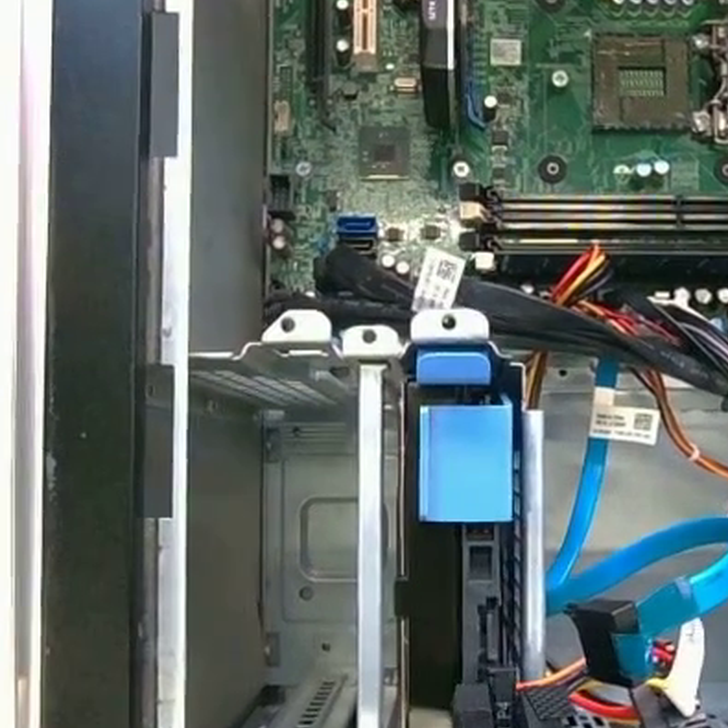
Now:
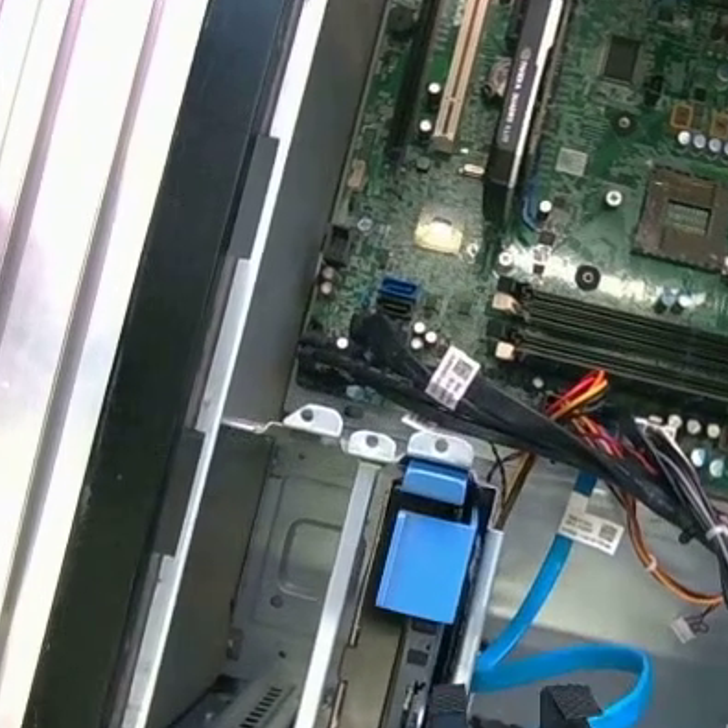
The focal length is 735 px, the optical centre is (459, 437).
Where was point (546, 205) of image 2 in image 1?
[491, 100]
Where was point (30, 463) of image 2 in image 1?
[8, 511]
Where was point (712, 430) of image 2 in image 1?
[723, 295]
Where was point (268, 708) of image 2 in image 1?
[324, 701]
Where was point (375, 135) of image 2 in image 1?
[291, 72]
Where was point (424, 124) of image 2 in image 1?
[341, 44]
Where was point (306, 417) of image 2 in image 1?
[287, 327]
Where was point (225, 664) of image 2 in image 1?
[267, 673]
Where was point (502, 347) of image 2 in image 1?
[480, 257]
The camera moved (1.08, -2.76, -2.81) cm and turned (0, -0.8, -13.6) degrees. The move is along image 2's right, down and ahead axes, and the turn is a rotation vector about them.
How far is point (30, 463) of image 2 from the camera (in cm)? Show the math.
Match in image 1: (8, 511)
Lens distortion: small
With the camera's turn undone = (8, 511) rotated by (0, 0.8, 13.6) degrees = (17, 404)
Shift in y = 404 − 463 = -59 px
Pixels from centre = 404 − 437 = -33 px
Depth = (focal length × move down − pixels from centre × move ahead) ÷ shift = (735 × (-2.76) − (-33) × (-2.81)) ÷ (-59) = (-2028.6 − 92.73) ÷ (-59) = -2121.33 ÷ (-59) = 36.0 cm
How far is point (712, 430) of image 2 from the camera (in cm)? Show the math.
Match in image 1: (723, 295)
Lens distortion: small
With the camera's turn undone = (723, 295) rotated by (0, 0.8, 13.6) degrees = (761, 362)
Shift in y = 362 − 430 = -68 px
Pixels from centre = 362 − 437 = -75 px
Depth = (focal length × move down − pixels from centre × move ahead) ÷ shift = (735 × (-2.76) − (-75) × (-2.81)) ÷ (-68) = (-2028.6 − 210.75) ÷ (-68) = -2239.35 ÷ (-68) = 32.9 cm
